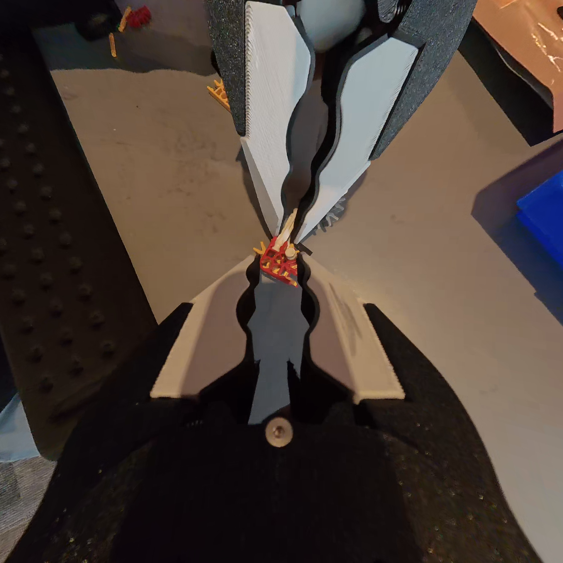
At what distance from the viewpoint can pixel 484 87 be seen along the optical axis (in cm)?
18.0

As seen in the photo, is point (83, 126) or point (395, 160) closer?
point (395, 160)

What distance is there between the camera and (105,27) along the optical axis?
0.22 m

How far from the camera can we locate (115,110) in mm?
213

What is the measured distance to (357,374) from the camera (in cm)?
6.8

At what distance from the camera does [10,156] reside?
18.9 centimetres

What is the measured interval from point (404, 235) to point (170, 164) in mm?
194

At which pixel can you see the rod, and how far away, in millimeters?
(289, 224), 150 millimeters

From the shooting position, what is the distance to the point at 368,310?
91mm

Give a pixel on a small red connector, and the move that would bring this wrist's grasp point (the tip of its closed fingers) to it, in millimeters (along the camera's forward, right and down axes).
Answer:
(275, 262), offset (-3, -4, 3)

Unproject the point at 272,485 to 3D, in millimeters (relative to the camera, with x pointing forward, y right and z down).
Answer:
(44, -2, 38)

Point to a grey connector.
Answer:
[332, 217]

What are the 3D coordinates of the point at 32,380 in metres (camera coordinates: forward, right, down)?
(0.159, -0.168, 0.067)

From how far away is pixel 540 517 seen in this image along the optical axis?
13.4 centimetres

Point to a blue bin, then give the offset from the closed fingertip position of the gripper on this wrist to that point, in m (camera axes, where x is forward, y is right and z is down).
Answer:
[545,213], offset (-0.026, 0.141, -0.022)

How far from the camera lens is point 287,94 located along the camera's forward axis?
9.7 centimetres

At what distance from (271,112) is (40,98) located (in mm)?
240

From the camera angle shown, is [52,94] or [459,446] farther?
[52,94]

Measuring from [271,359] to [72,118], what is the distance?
0.28 meters

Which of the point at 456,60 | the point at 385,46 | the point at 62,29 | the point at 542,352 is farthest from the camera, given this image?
the point at 62,29

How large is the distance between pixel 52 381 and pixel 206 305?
15.0 centimetres

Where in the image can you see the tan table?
(170, 188)

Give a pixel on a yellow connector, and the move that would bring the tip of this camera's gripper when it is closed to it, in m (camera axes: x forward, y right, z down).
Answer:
[262,249], offset (0.009, -0.013, -0.007)
